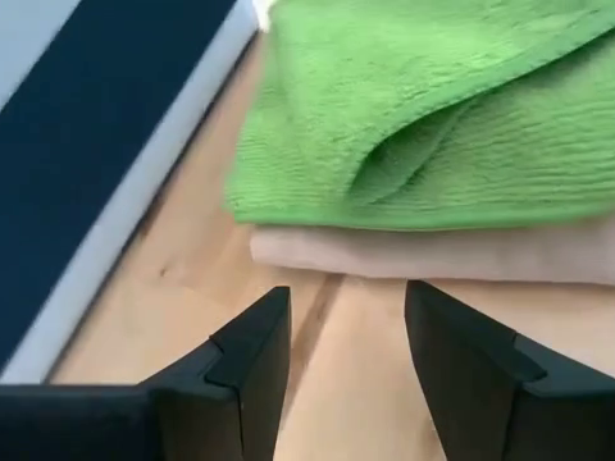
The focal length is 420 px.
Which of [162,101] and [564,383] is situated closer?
[564,383]

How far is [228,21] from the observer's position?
0.237 metres

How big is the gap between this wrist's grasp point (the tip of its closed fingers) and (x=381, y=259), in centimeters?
5.2

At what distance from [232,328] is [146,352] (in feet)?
0.533

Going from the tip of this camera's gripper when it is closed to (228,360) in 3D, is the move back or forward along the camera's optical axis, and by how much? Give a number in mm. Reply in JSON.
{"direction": "back", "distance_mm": 44}

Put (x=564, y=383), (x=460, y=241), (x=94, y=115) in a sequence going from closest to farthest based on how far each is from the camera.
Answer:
1. (x=564, y=383)
2. (x=460, y=241)
3. (x=94, y=115)

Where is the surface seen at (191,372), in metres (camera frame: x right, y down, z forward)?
(-0.017, 0.021, 0.062)

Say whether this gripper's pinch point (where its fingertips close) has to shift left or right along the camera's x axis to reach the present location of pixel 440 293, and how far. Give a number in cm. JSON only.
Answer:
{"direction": "right", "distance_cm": 2.1}

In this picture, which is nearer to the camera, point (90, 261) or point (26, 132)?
point (26, 132)

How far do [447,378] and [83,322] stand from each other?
208 millimetres

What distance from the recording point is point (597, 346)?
13.1 centimetres

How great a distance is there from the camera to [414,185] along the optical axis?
0.125 m

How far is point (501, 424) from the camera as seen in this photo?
0.207 ft

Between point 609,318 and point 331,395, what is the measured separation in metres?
0.101

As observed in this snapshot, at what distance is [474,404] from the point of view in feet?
0.231

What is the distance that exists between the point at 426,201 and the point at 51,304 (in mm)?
185

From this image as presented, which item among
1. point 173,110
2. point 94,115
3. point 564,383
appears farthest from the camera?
point 173,110

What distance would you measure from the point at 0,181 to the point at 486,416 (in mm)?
189

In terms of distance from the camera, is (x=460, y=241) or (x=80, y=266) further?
(x=80, y=266)

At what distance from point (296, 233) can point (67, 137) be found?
0.112m

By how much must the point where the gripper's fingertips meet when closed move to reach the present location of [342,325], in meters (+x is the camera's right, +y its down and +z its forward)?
(0.004, 0.020, 0.066)

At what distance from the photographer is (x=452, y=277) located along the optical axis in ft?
0.498

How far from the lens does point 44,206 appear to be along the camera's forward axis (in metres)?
0.185

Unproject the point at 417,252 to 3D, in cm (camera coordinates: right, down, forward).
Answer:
(4.0, 0.8, 15.2)

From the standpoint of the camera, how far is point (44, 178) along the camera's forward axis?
18.1 centimetres

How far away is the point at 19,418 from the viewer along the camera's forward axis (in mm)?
34

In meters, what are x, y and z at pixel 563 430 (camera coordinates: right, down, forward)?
(0.031, 0.025, 0.050)
